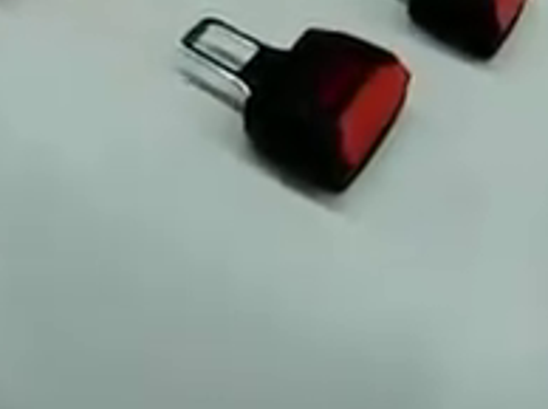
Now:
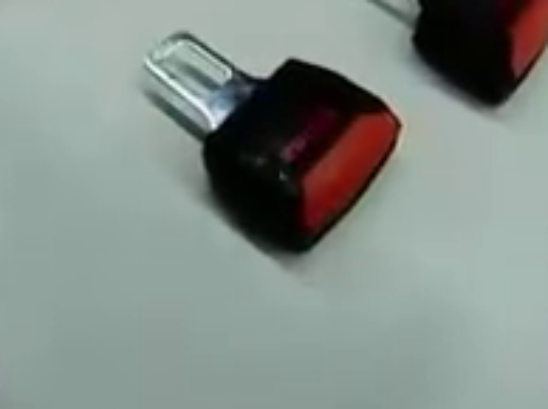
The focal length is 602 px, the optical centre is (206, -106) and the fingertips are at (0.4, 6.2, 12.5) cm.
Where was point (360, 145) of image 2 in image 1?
[381, 92]
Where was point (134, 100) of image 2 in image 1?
[169, 80]
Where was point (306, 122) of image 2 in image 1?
[334, 77]
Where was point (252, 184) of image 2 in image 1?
[294, 132]
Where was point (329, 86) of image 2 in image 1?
[348, 46]
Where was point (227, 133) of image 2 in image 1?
[263, 97]
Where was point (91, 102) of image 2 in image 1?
[127, 88]
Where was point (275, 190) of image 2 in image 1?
[315, 134]
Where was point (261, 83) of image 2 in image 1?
[285, 53]
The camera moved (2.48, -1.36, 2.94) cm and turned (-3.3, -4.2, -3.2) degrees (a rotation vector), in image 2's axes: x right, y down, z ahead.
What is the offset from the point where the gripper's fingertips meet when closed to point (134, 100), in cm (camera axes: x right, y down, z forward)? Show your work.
In image 1: (169, 80)
Lens distortion: small
Without the rotation = (169, 80) rotated by (3.3, 4.2, 3.2) degrees = (204, 41)
Shift in x = 204 − 134 = 70 px
Pixels from centre = 204 − 206 = -2 px
Depth = (focal length × move right − pixels from centre × move ahead) ÷ shift = (602 × 2.48 − (-2) × 2.94) ÷ 70 = (1492.96 − (-5.88)) ÷ 70 = 1498.84 ÷ 70 = 21.4 cm
Right of the camera ≈ -2.7 cm
Down from the camera ≈ 7.7 cm
Offset = (right, down, depth) − fingertips = (-2.7, 7.7, 21.4) − (0.4, 6.2, 12.5) = (-3.1, 1.5, 8.9) cm
Between the fingers? no
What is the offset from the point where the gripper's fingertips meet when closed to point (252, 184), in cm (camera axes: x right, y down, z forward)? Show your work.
In image 1: (294, 132)
Lens distortion: too large to triangulate
Depth ≈ 15.9 cm
Right of the camera ≈ 1.3 cm
Down from the camera ≈ 8.4 cm
Offset = (right, down, depth) − fingertips = (1.3, 8.4, 15.9) − (0.4, 6.2, 12.5) = (0.9, 2.2, 3.4) cm
Between the fingers? no
